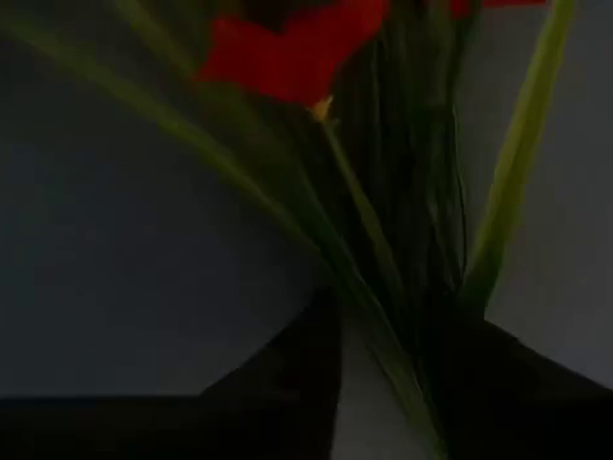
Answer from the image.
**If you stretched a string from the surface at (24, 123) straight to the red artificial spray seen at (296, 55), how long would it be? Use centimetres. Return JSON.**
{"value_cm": 5.2}

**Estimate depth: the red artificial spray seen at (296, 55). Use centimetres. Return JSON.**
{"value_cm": 8.0}

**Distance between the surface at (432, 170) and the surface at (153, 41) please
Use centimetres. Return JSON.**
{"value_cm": 6.1}

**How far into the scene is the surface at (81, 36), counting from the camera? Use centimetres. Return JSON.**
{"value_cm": 7.8}

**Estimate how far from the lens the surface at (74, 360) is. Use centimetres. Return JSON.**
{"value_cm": 9.6}

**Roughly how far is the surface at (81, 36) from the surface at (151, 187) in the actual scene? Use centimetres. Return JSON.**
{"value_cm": 2.9}

